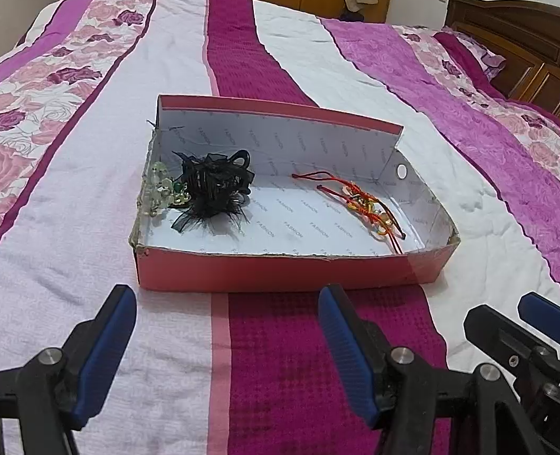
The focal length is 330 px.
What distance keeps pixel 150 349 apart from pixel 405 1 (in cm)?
280.8

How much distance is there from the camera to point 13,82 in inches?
16.74

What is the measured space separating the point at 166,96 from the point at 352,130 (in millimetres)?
194

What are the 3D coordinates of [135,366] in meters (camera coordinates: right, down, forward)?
(-0.085, 0.087, 0.172)

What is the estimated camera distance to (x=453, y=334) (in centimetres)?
24.1

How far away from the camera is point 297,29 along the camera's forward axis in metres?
1.01

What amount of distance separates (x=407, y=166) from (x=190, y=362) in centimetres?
29.6

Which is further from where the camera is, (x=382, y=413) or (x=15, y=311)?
(x=15, y=311)

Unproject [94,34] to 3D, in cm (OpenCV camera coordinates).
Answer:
(-52.5, -57.5, 71.5)

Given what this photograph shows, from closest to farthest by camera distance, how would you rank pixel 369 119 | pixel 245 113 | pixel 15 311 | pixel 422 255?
pixel 15 311 → pixel 422 255 → pixel 245 113 → pixel 369 119

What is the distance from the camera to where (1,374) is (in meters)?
0.06

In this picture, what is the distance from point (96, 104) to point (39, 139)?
121 millimetres

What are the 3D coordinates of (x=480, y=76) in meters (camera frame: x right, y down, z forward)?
(0.940, -0.645, 1.149)

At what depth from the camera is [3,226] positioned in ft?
0.69

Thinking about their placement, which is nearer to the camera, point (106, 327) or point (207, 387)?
point (106, 327)

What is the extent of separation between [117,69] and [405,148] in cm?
54.5

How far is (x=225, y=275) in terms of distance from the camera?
21.1 centimetres

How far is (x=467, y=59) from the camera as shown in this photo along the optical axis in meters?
1.20

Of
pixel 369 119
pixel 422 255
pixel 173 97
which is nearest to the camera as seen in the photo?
pixel 422 255

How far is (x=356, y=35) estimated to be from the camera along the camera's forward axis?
107.5cm

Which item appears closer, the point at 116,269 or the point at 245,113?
the point at 116,269

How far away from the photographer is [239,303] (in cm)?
22.6

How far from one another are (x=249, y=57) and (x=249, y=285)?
66.6cm
